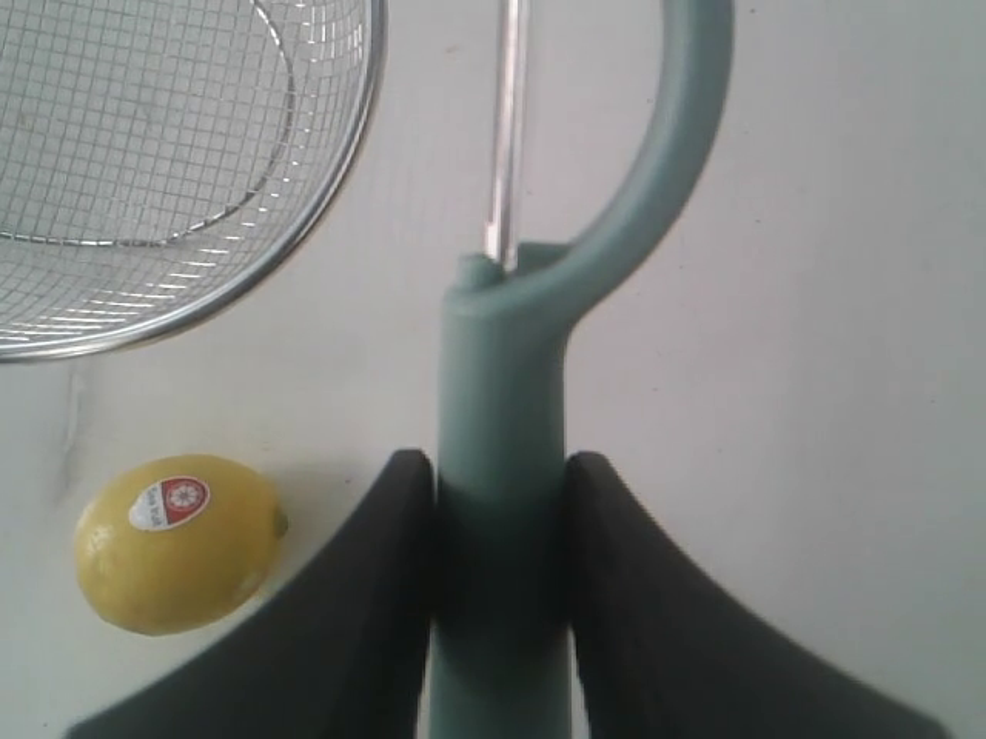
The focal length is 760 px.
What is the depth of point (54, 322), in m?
0.285
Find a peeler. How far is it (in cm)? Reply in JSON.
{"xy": [501, 401], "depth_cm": 10.7}
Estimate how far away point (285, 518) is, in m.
0.265
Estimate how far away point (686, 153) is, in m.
0.105
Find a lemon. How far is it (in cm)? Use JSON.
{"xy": [179, 542], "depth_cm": 22.7}
